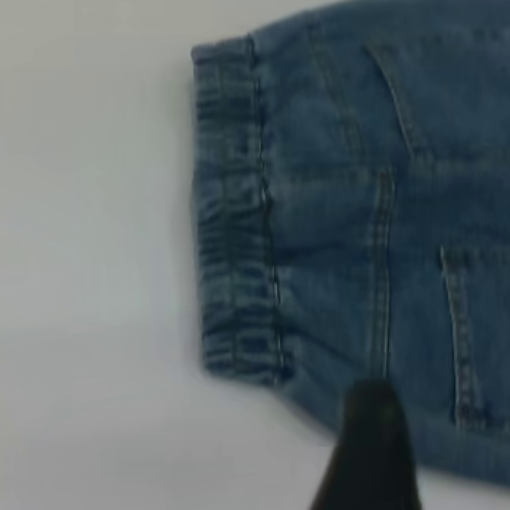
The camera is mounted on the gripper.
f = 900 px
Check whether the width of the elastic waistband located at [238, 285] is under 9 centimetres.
yes
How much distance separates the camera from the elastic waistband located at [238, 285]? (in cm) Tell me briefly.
49.9 centimetres, roughly.
